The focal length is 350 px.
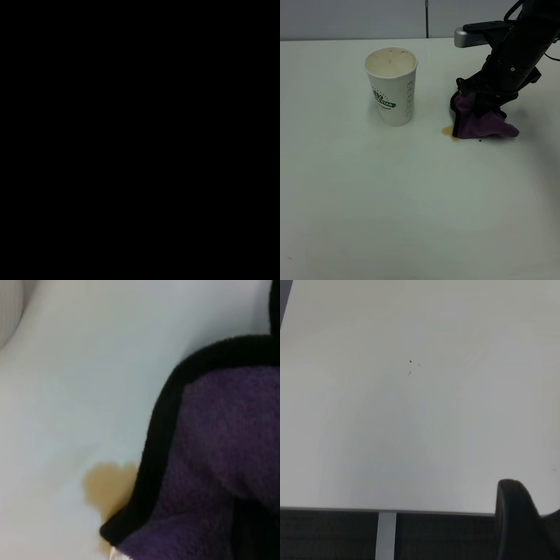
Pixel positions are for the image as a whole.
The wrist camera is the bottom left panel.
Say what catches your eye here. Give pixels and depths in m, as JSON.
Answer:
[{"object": "rag", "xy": [241, 448], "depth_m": 0.112}, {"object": "stain", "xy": [107, 484], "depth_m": 0.147}]

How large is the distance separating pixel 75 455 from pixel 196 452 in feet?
0.183

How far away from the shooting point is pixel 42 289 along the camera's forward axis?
14.7 cm

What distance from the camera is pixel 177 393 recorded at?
0.408 feet

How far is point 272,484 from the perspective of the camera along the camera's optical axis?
110 millimetres

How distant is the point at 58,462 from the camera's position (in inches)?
5.92

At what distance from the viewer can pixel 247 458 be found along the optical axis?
0.366 ft

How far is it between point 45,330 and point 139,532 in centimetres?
8.9

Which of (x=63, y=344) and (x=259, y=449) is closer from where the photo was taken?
(x=259, y=449)

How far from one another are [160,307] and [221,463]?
6.6 centimetres

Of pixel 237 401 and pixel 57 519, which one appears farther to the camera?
pixel 57 519

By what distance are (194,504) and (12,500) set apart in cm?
8.3

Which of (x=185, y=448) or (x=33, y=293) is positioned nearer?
(x=185, y=448)

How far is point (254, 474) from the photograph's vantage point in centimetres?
11.1

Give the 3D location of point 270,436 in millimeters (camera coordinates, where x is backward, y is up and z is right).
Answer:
(-110, -5, 40)

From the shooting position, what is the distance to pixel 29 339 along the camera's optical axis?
149 millimetres

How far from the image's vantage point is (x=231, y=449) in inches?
4.45

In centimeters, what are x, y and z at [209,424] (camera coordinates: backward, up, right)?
(-11.7, -0.2, 2.3)
